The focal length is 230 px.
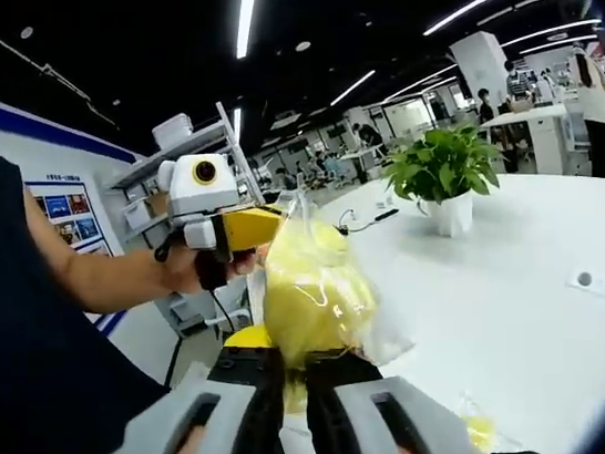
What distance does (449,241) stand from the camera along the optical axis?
1.980 ft

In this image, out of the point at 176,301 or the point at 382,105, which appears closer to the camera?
the point at 176,301

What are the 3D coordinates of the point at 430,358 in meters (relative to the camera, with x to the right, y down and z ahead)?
(0.220, 0.225, 0.310)

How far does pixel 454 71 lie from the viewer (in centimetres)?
387.1

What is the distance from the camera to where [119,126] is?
2.357 meters

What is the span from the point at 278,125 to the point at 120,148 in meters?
4.146

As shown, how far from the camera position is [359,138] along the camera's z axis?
18.652ft

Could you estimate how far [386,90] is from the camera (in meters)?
5.070

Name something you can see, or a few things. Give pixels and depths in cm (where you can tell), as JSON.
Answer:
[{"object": "white table", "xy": [516, 324]}, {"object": "clear plastic bag", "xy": [314, 291]}, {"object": "potted green plant", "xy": [443, 175], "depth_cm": 46.1}]

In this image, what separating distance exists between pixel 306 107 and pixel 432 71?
141.54 inches

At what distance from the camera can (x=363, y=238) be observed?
92.1cm

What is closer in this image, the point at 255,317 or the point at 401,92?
the point at 255,317

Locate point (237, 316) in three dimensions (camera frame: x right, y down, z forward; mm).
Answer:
(-327, 457, 1101)

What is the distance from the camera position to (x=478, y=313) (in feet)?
1.082

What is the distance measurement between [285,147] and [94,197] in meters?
4.824

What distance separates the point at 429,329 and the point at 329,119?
6.099 metres

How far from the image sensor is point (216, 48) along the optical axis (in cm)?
202.7

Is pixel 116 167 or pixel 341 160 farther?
pixel 341 160
